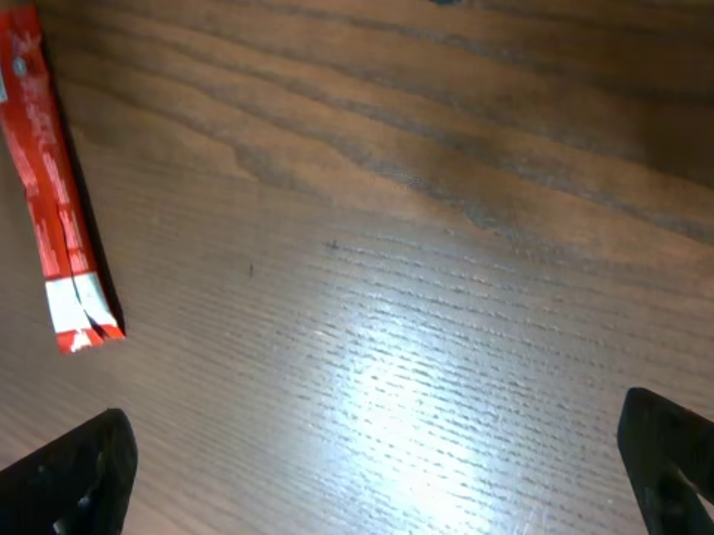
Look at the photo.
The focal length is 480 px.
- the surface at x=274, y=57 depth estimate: 17.8cm
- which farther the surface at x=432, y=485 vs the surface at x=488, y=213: The surface at x=432, y=485
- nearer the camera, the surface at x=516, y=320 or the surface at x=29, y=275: The surface at x=516, y=320
